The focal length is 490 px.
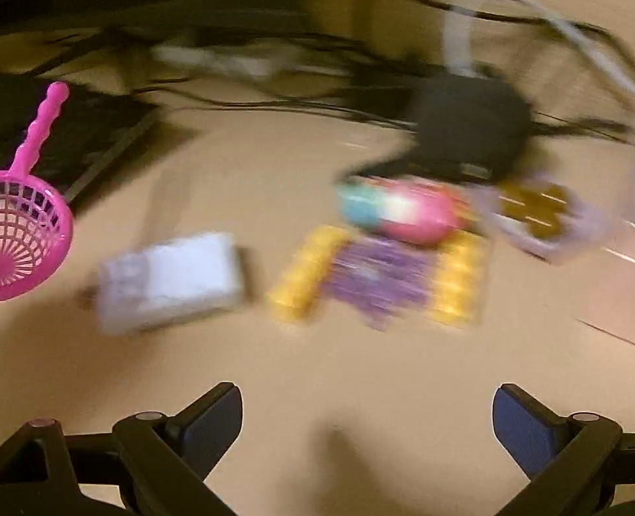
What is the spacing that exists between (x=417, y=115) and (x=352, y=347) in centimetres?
16.4

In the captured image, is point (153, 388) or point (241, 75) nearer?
point (153, 388)

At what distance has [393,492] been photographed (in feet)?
0.580

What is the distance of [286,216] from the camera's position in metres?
0.307

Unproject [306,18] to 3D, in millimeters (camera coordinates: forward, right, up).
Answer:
(309, -11, 165)

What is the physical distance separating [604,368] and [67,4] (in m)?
0.569

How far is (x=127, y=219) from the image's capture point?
321 mm

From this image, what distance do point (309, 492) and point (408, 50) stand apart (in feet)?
1.288

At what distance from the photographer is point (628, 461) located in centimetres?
7.4

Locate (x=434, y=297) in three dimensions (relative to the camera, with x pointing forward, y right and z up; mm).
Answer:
(248, 60, -20)

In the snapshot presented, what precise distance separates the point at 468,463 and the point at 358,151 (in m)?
0.242

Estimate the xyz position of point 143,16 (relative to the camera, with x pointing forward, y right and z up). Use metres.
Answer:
(0.382, -0.160, 0.215)

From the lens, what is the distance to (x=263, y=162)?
35.8cm

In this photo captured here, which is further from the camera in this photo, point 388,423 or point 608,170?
point 608,170

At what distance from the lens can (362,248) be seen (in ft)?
0.895

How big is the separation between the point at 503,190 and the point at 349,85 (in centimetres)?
16.1

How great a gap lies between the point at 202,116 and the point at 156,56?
17.3 cm

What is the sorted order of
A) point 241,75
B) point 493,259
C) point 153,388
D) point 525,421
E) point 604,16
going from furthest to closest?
1. point 241,75
2. point 604,16
3. point 493,259
4. point 153,388
5. point 525,421

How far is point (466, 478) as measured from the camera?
17.8 cm

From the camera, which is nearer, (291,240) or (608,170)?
(291,240)

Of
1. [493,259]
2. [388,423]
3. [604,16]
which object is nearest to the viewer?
[388,423]

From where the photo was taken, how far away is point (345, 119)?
398 mm

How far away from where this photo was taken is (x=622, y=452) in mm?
75
